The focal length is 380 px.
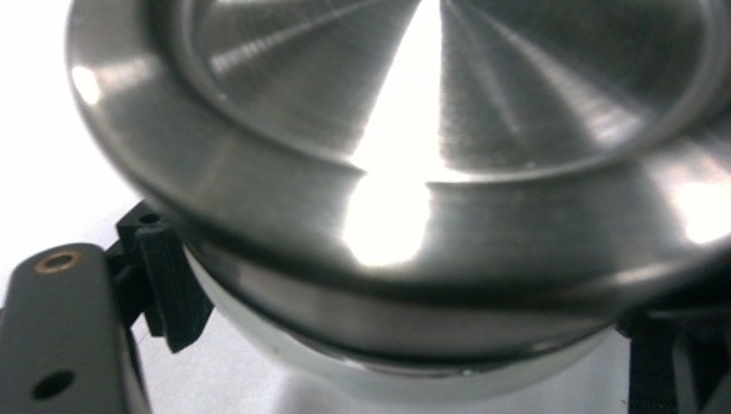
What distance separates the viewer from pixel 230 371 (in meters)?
0.156

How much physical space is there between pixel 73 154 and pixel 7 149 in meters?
0.034

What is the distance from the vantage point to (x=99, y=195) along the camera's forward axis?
194 mm

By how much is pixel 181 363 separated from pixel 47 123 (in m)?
0.169

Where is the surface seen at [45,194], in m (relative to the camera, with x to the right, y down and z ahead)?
(-0.166, -0.007, 0.192)

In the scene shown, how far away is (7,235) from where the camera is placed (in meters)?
0.178

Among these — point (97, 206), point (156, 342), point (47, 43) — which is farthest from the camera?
point (47, 43)

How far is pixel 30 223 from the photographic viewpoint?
0.598 ft

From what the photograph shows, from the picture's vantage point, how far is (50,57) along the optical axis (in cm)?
24.6

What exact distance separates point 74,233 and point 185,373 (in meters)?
0.092

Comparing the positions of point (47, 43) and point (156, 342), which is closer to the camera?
point (156, 342)

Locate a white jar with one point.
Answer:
[411,387]

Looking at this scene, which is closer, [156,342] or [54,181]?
[156,342]

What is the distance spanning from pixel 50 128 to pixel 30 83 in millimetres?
45

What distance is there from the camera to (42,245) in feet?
0.581

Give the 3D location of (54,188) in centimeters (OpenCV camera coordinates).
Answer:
(-16.3, -1.0, 19.4)

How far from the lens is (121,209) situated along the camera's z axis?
191 millimetres

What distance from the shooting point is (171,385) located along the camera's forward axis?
15.1 cm
